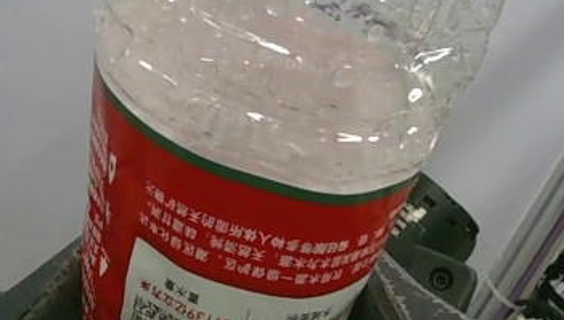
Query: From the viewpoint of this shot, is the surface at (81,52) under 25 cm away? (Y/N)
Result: N
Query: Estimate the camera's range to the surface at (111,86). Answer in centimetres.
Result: Roughly 9.6 cm.
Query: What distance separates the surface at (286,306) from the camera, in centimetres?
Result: Approximately 10.6 cm.
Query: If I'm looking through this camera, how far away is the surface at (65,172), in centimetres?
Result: Depth: 65.9 cm.
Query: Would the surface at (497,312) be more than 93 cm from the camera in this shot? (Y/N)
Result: N
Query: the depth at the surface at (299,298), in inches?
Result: 4.2 in, roughly.
